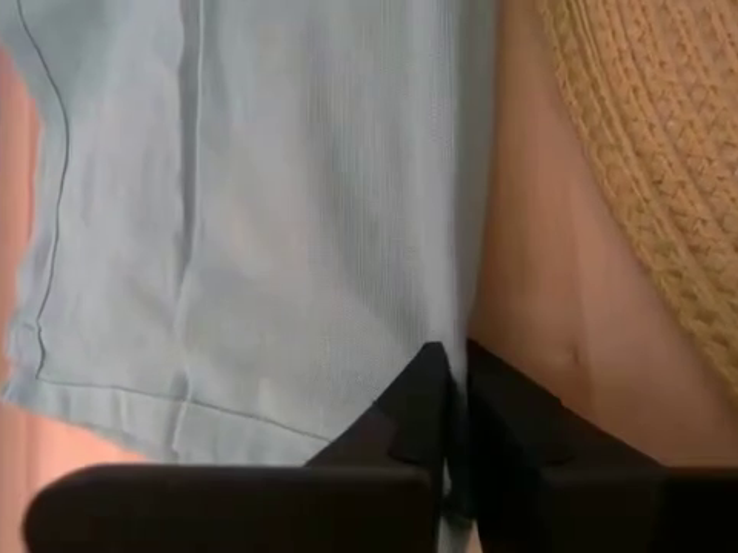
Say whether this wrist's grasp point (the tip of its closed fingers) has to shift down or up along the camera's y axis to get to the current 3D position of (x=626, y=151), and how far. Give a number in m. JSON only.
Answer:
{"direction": "up", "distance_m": 0.041}

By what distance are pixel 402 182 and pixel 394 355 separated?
0.037 meters

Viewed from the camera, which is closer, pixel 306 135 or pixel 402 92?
pixel 402 92

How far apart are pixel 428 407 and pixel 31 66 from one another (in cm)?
26.0

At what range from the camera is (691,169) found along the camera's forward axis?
0.236 feet

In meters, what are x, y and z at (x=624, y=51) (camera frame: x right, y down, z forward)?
(0.042, -0.037, 0.078)

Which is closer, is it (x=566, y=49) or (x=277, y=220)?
(x=566, y=49)

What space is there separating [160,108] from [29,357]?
135 millimetres

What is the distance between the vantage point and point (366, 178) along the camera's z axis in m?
0.114

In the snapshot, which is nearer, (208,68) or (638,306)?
(638,306)

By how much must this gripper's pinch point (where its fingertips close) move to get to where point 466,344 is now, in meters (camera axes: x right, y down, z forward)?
(0.000, -0.007, -0.012)

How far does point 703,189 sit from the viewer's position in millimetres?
70

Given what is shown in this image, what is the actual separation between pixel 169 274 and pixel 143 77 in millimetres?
73

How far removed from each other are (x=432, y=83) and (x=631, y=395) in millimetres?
71

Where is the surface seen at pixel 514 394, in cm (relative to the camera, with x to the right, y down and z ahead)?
(2.3, 1.9, 7.7)

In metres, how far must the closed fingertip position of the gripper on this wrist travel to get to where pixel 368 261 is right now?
0.030

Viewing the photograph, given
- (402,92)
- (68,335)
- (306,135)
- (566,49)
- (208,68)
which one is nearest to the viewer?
(566,49)

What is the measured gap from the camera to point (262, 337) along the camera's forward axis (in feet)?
0.454

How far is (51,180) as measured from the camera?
0.227 meters

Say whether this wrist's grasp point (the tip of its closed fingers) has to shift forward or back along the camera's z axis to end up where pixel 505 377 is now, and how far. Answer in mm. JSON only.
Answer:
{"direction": "back", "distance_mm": 25}

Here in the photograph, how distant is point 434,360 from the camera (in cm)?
9.3

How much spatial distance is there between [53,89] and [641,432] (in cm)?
26.2

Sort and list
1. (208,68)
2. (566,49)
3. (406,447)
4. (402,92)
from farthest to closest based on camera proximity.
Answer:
(208,68), (402,92), (566,49), (406,447)

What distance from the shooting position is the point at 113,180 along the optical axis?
0.193 metres

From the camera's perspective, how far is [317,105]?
127 millimetres

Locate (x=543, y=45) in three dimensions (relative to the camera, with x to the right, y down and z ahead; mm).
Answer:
(33, -44, 92)

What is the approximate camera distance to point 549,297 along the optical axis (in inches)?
3.49
